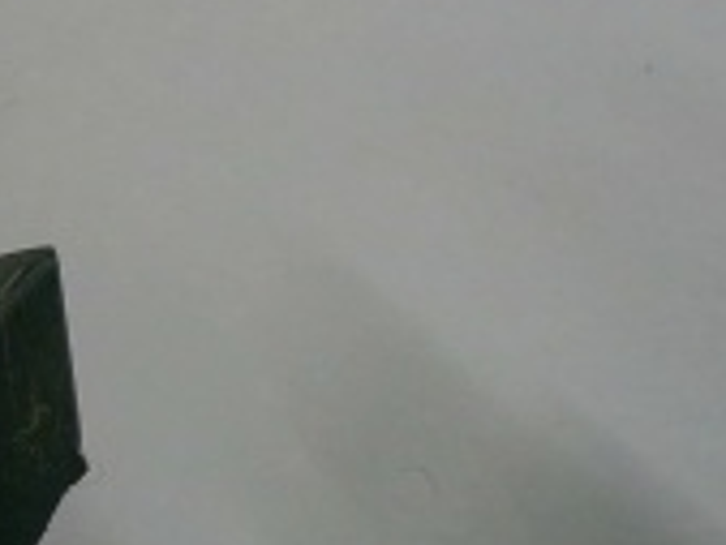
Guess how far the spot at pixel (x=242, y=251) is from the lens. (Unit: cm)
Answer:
16.9 cm
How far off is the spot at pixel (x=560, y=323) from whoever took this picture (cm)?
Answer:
14.9 cm
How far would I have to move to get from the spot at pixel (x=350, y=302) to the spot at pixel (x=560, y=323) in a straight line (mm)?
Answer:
35 mm
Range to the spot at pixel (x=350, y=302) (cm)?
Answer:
15.9 cm
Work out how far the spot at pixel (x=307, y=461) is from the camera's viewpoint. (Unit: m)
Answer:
0.145 m
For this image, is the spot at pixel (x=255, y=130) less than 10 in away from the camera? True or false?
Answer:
true
